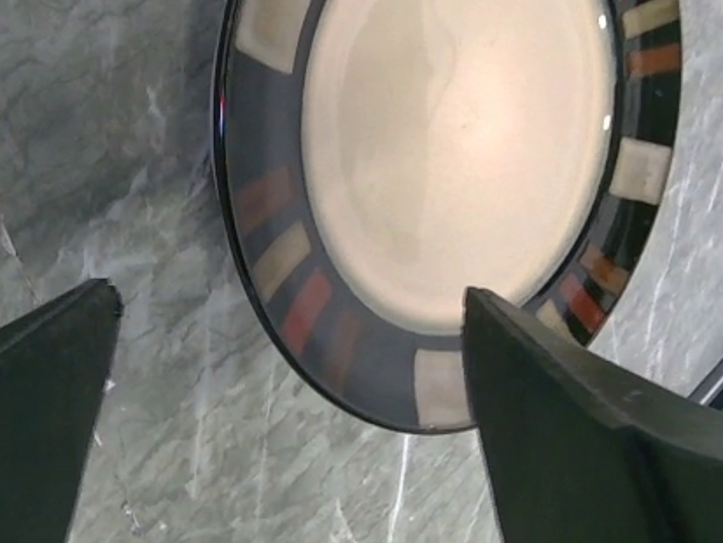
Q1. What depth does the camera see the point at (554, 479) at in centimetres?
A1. 9.5

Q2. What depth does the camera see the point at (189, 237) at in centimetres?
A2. 22.0

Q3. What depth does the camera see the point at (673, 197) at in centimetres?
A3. 43.5

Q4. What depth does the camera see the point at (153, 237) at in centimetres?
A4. 21.2

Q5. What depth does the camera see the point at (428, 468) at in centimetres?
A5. 33.7

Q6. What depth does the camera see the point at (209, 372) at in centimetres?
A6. 23.9

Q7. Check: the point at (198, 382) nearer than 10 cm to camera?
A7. No.

